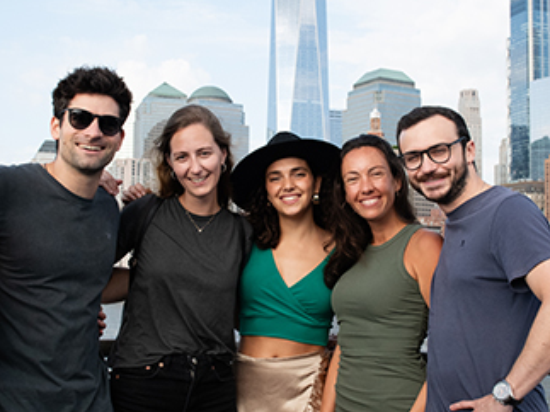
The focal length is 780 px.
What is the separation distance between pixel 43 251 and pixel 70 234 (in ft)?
0.38

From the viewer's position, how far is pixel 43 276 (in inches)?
105

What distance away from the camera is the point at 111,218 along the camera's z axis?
2938mm

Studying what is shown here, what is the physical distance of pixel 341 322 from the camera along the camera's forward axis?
9.62 ft

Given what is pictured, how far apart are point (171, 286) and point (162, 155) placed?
56 centimetres

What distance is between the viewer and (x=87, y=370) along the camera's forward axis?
107 inches

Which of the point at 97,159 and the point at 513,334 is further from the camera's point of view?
the point at 97,159

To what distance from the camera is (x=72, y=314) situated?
2.70 meters

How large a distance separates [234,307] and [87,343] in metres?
0.57

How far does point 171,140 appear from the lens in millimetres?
3067

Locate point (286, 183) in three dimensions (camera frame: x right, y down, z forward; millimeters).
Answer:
(49, -92, 3113)

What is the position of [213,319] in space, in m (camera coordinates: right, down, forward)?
(-0.23, 0.42, 2.92)

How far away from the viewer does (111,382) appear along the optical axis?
114 inches

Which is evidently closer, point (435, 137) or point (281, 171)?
point (435, 137)

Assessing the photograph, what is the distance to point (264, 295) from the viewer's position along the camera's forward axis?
3038 millimetres

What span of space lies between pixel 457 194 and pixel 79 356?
4.66 feet

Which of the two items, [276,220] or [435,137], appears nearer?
[435,137]

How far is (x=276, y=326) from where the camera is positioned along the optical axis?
120 inches

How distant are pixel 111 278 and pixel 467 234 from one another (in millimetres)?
1353

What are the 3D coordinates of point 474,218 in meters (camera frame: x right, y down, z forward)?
(0.66, 0.04, 2.54)

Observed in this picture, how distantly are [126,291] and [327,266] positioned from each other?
787mm
